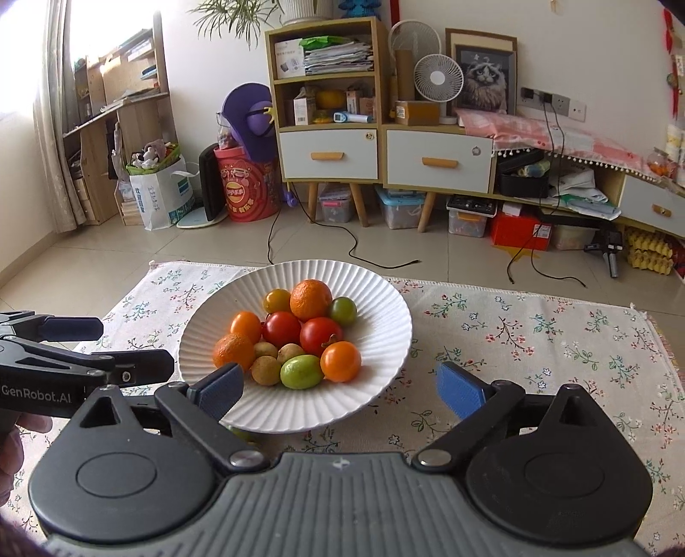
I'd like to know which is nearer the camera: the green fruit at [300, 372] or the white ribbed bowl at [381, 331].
The nearer to the camera, of the green fruit at [300, 372] and the white ribbed bowl at [381, 331], is the green fruit.
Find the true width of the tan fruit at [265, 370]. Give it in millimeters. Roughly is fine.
The span of the tan fruit at [265, 370] from edge to edge is 24 mm.
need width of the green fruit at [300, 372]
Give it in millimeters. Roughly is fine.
The real width of the green fruit at [300, 372] is roughly 32 mm.
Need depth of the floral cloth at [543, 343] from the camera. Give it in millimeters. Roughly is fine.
The estimated depth of the floral cloth at [543, 343] from the camera is 278 mm.
